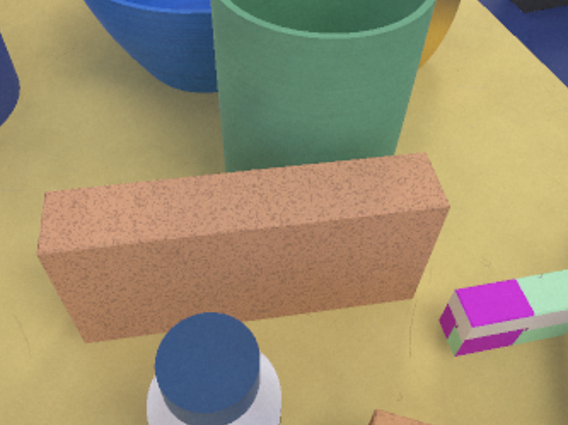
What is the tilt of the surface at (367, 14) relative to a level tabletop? 90°.
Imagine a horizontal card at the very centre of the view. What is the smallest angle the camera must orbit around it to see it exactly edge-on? 52°.
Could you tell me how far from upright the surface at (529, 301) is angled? 90°.
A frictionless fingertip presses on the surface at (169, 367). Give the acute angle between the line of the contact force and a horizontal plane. 90°.
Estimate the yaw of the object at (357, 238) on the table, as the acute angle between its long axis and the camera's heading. 78°.
